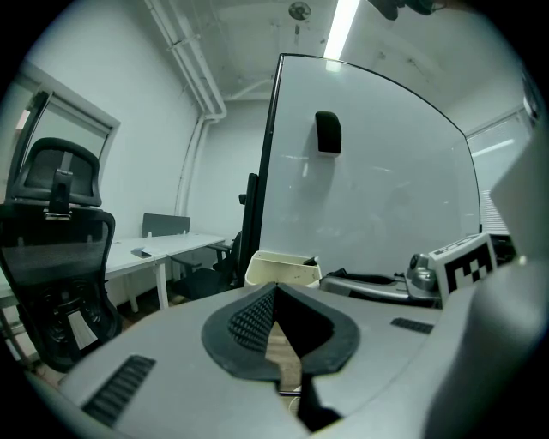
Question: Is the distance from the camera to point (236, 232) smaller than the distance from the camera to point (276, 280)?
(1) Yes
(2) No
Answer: (2) No

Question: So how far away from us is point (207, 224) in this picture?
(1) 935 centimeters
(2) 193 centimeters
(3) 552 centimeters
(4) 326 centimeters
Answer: (2) 193 centimeters

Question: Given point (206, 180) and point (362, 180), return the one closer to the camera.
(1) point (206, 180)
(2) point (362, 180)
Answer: (2) point (362, 180)

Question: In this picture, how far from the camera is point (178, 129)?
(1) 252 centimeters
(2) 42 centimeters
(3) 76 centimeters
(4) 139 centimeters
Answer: (4) 139 centimeters

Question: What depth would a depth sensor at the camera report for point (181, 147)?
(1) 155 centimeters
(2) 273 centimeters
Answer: (1) 155 centimeters

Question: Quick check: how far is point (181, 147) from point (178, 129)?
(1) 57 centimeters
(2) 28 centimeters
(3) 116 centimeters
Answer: (2) 28 centimeters

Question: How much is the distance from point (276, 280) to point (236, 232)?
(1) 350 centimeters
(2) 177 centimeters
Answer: (2) 177 centimeters

